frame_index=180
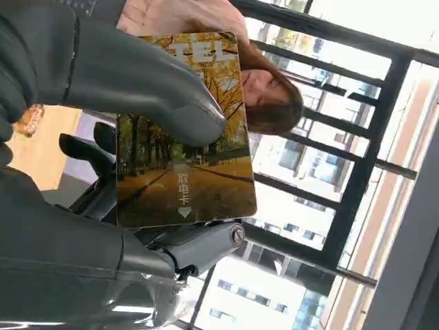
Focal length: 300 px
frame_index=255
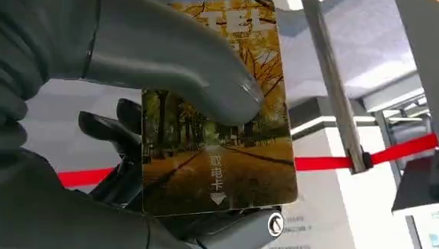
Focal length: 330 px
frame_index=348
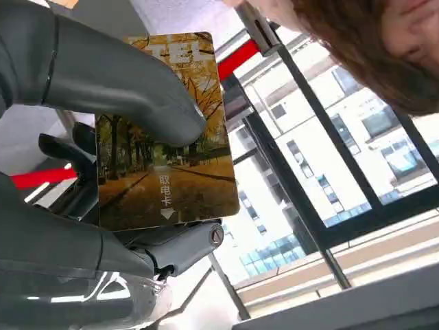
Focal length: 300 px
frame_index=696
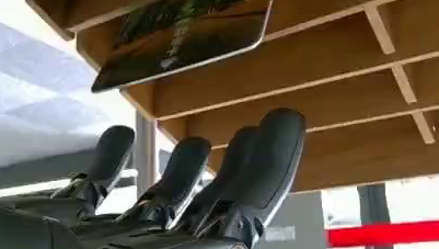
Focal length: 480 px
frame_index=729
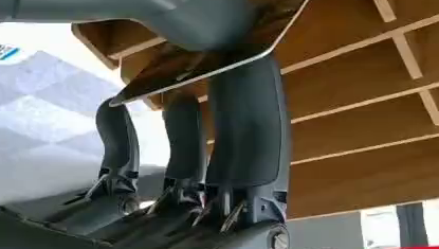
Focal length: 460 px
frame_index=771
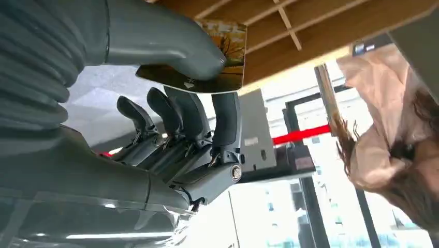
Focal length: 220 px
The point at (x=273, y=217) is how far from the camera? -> Its depth is about 3.59 m.
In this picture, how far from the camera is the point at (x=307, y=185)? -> The camera is 3.25 m from the point at (x=307, y=185).
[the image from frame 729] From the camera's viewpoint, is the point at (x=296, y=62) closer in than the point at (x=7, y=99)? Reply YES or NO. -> YES
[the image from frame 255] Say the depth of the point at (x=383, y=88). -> Around 3.32 m.
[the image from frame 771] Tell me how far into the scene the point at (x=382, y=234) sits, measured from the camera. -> Looks like 2.78 m.
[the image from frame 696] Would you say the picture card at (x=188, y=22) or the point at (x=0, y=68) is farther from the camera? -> The point at (x=0, y=68) is deeper.
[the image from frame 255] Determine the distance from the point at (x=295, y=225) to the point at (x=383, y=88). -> Around 1.70 m.
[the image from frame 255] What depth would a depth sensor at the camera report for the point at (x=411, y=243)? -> The camera is 3.20 m from the point at (x=411, y=243).
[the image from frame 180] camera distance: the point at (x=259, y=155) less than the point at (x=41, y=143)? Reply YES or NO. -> NO
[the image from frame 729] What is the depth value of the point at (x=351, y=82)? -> 0.17 m, roughly.
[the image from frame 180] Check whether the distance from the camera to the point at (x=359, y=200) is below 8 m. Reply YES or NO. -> YES
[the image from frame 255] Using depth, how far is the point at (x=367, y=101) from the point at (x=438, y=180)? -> My estimate is 2.94 m.
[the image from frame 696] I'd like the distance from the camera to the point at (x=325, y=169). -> That's 0.21 m.
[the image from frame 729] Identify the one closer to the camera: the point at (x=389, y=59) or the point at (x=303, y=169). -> I'd say the point at (x=389, y=59).
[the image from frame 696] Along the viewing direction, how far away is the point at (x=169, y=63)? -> Around 0.13 m.
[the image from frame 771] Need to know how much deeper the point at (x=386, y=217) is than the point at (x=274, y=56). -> About 2.56 m further away.
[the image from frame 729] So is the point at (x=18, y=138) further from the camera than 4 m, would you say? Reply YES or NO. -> NO
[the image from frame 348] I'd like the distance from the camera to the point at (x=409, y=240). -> The depth is 3.55 m.
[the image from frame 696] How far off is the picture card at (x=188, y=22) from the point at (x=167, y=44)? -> Approximately 0.01 m.
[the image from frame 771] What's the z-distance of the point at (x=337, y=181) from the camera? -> About 3.13 m from the camera.
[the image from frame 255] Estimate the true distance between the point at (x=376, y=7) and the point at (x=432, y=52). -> It's about 1.10 m.
